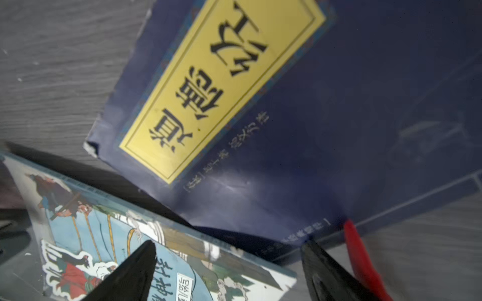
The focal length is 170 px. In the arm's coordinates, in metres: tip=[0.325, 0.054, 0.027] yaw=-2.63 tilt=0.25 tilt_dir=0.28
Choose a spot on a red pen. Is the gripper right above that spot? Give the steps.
Red pen: pixel (357, 248)
Going straight down, the gripper lands at: (247, 227)
Error right in the picture ≈ 0.055 m
Error up in the picture ≈ 0.014 m, after correcting for the viewing angle (in raw pixels, the point is below the landing spot)
Picture right, in the arm's axes = (cos(yaw), sin(yaw)) = (cos(-2.63), sin(-2.63)) = (-0.872, -0.490)
Picture up, in the arm's axes = (-sin(yaw), cos(yaw)) = (0.490, -0.872)
Move = error right * picture right + error up * picture up = 0.055 * (-0.872, -0.490) + 0.014 * (0.490, -0.872) = (-0.041, -0.039) m
New position = tip + move = (0.325, 0.054) + (-0.041, -0.039) = (0.284, 0.015) m
Distance to move = sqrt((-0.041)^2 + (-0.039)^2) = 0.057 m
Lined up (within 0.02 m)? 0.057 >= 0.02, so no
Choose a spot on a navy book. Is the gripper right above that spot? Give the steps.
Navy book: pixel (313, 130)
Going straight down, the gripper lands at: (247, 227)
Error right in the picture ≈ 0.028 m
Error up in the picture ≈ 0.064 m
Picture right, in the arm's axes = (cos(yaw), sin(yaw)) = (cos(-2.63), sin(-2.63)) = (-0.872, -0.490)
Picture up, in the arm's axes = (-sin(yaw), cos(yaw)) = (0.490, -0.872)
Move = error right * picture right + error up * picture up = 0.028 * (-0.872, -0.490) + 0.064 * (0.490, -0.872) = (0.007, -0.070) m
New position = tip + move = (0.325, 0.054) + (0.007, -0.070) = (0.332, -0.016) m
Distance to move = sqrt(0.007^2 + (-0.070)^2) = 0.070 m
Lined up (within 0.02 m)? 0.070 >= 0.02, so no
